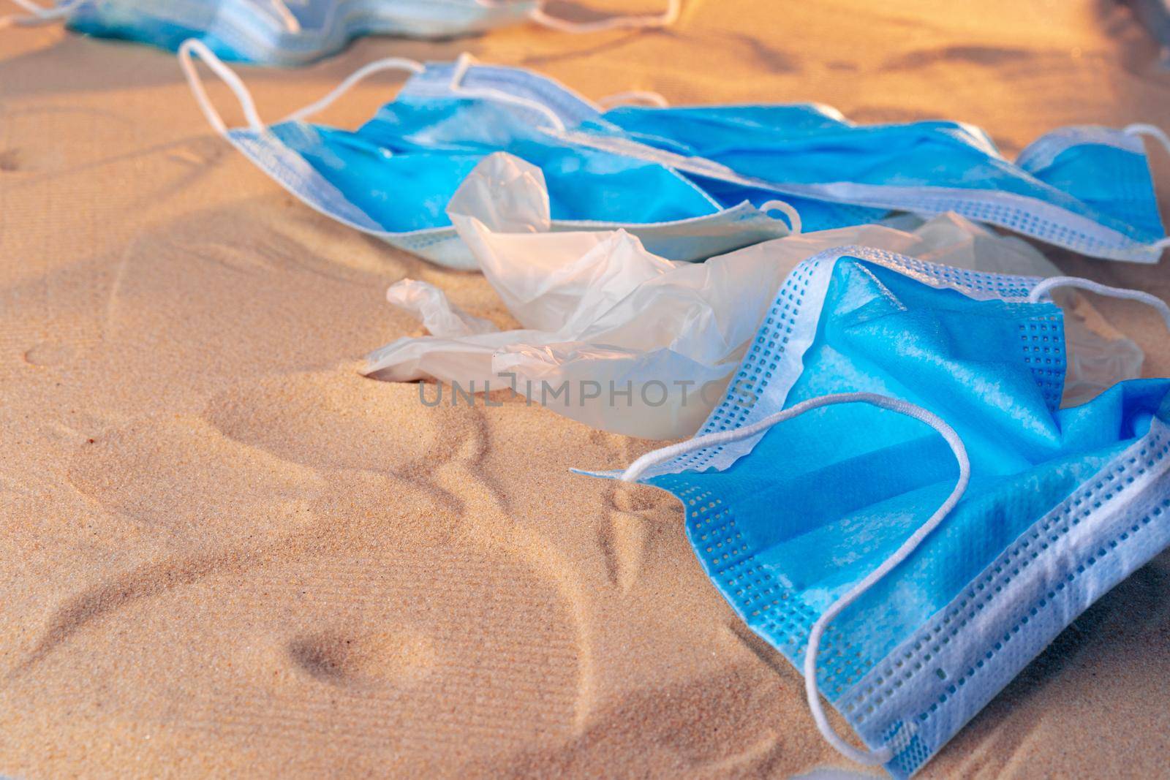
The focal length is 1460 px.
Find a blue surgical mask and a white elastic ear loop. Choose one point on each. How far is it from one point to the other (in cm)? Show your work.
Blue surgical mask: pixel (455, 139), depth ≈ 47.7 cm
White elastic ear loop: pixel (877, 572), depth ≈ 31.6 cm
Gap in the image plane ≈ 16.0 cm
Depth gap = 47.7 - 31.6 = 16.1 cm
Total distance = √(gap in the image plane² + depth gap²) = √(16.0² + 16.1²) = 22.7 cm
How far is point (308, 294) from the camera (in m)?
0.434
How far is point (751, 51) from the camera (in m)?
0.621
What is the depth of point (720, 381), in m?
0.377
